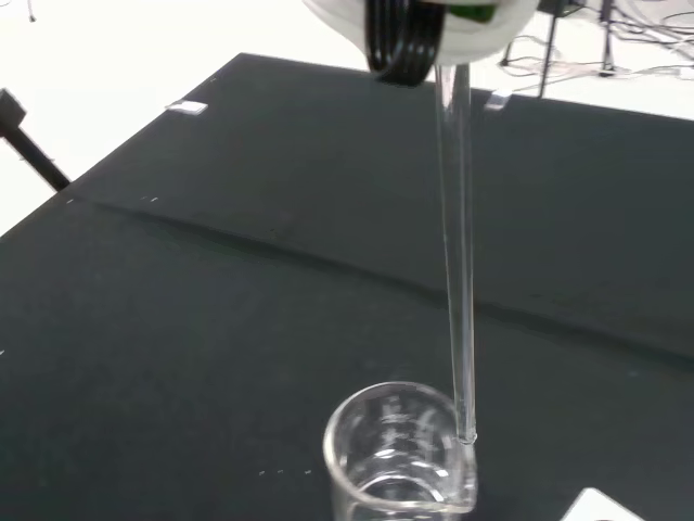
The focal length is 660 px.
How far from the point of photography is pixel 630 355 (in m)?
0.47

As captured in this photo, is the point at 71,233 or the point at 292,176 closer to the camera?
the point at 71,233

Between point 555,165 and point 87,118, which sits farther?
point 87,118

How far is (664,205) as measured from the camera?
0.60 m

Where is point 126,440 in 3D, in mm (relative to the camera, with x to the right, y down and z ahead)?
(-147, 118, 439)

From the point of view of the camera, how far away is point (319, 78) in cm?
80.8

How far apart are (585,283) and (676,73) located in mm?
2018

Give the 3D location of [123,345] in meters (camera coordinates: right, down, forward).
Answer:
(-0.171, 0.063, 0.501)

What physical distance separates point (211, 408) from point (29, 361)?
0.15 meters

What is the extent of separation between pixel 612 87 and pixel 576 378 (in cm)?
195.5

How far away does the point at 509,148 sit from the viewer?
0.68m

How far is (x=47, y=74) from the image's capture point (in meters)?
2.38

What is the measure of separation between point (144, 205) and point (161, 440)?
26.7 centimetres

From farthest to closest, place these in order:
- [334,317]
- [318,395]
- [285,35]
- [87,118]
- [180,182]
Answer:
[285,35], [87,118], [180,182], [334,317], [318,395]

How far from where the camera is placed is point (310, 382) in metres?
0.47

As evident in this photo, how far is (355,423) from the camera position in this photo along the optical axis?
0.35 m

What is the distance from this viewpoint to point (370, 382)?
46.4 centimetres

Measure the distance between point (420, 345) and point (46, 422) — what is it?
26.3cm

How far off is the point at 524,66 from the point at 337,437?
2212mm

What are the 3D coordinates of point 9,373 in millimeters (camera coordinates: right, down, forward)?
(-247, 82, 485)

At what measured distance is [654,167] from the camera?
64.2 centimetres

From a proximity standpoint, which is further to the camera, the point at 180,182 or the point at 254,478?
the point at 180,182

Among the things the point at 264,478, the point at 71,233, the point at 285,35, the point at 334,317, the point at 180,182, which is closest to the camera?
the point at 264,478
